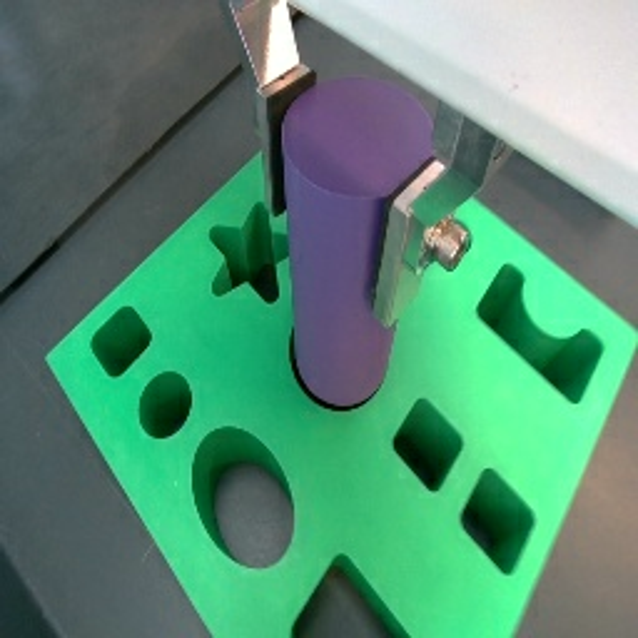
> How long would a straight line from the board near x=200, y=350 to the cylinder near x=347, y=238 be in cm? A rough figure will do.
~11 cm
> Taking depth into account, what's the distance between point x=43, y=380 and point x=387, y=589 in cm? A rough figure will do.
~23 cm
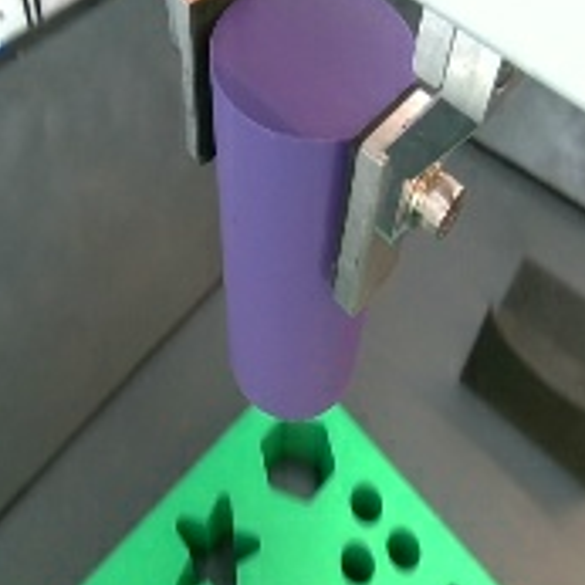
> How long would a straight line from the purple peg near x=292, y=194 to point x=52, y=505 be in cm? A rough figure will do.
~35 cm
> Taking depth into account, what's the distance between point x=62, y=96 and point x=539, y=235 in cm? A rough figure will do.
~47 cm
